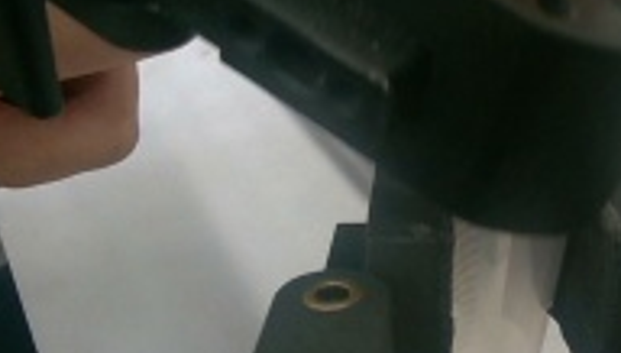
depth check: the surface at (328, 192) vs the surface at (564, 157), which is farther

surface at (328, 192)

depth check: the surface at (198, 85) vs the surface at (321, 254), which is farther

surface at (198, 85)

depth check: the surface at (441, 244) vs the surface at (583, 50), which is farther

surface at (441, 244)

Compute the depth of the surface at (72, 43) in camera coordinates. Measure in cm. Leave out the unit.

13.7

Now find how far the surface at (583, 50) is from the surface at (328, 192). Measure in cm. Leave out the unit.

21.8

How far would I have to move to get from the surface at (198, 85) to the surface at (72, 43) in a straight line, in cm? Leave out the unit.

19.0

